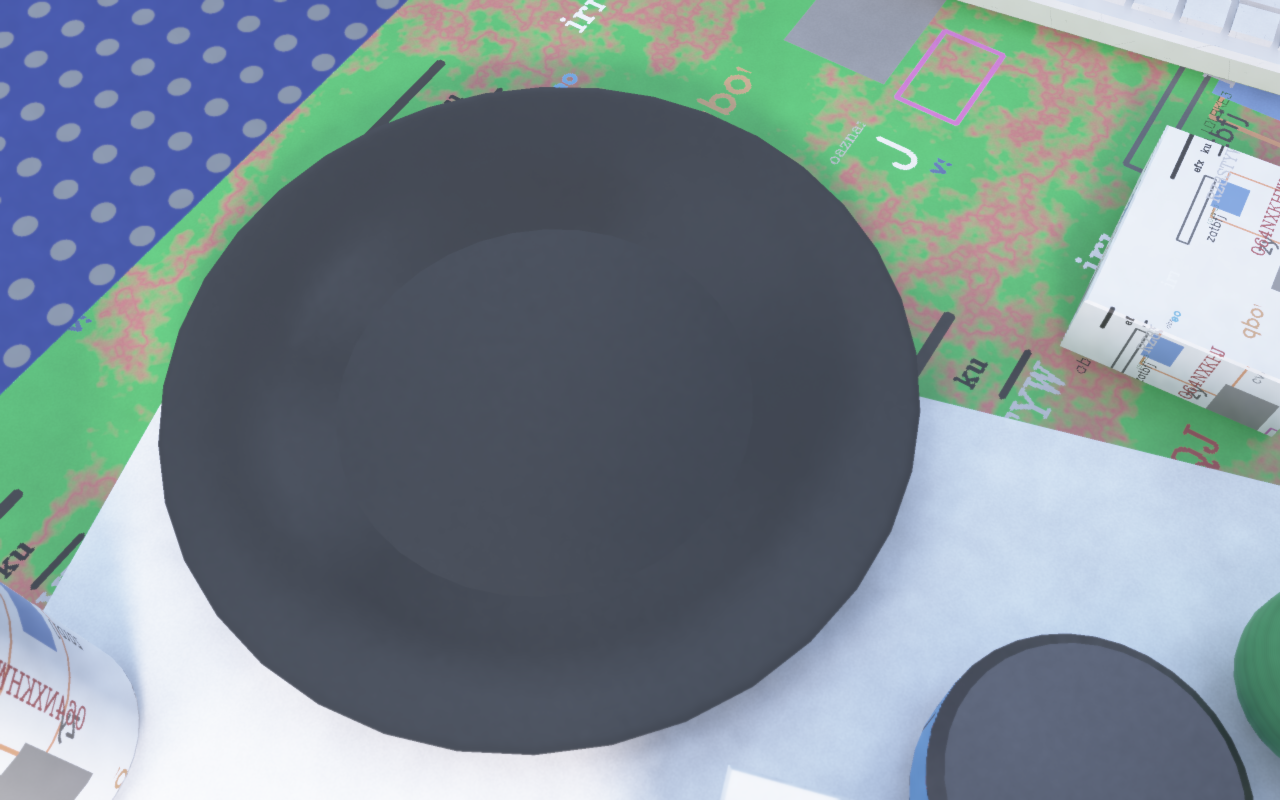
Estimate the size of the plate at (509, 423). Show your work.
Actual size ~ 24.5 cm
Edge pixels: (160, 464), (917, 377)
Size in the image = sqrt((917 - 160)**2 + (464 - 377)**2) = 762 px
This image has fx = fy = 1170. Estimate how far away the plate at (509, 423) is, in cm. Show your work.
Distance = focal length * actual size / size in the image = 1170 * 24.5 / 762 = 37.6 cm
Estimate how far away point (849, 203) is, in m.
0.444
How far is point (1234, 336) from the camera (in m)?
0.377
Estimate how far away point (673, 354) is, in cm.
41.0
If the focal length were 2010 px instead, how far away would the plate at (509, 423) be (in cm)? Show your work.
Distance = focal length * actual size / size in the image = 2010 * 24.5 / 762 = 64.6 cm
